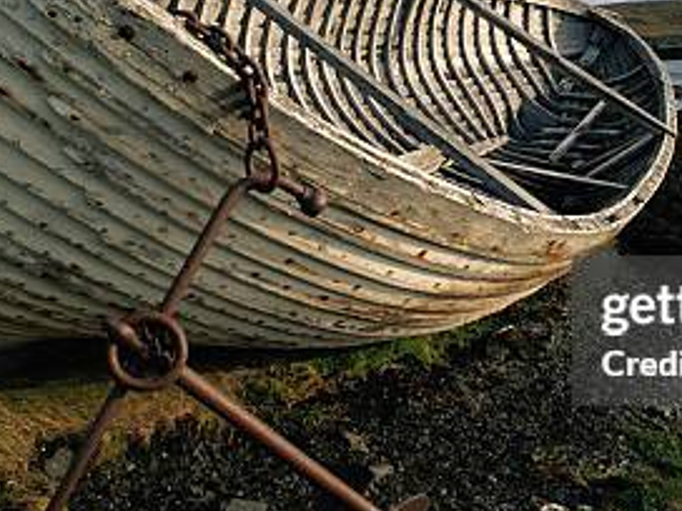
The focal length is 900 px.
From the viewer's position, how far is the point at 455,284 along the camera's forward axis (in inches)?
193

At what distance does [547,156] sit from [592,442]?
4.45 m

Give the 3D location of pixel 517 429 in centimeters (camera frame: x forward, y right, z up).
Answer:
(542, 106, -104)

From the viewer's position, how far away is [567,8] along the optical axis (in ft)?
40.2

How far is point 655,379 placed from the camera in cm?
630

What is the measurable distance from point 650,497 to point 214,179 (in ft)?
9.00

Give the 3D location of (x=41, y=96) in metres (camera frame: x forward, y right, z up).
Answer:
(3.59, -1.16, 0.63)

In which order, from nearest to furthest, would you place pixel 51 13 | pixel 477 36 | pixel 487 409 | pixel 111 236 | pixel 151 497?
pixel 51 13
pixel 111 236
pixel 151 497
pixel 487 409
pixel 477 36

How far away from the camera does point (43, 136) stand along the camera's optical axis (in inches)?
146

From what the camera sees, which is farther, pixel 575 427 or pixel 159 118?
pixel 575 427

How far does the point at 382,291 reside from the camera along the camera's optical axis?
4.68 m

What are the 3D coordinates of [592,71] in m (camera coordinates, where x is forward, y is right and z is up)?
(12.07, 3.52, 2.56)

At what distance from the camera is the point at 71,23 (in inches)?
133

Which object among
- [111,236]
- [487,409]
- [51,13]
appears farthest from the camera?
[487,409]

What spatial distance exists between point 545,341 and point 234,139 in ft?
12.8

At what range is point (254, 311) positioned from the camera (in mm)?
4590

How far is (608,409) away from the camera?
5.76 m

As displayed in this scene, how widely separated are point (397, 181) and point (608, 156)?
17.4 ft

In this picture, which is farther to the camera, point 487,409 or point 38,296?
point 487,409

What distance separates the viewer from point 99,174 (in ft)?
12.4

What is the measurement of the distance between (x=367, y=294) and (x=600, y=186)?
3621 mm

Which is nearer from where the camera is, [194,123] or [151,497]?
[194,123]

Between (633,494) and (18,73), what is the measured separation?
3521 mm
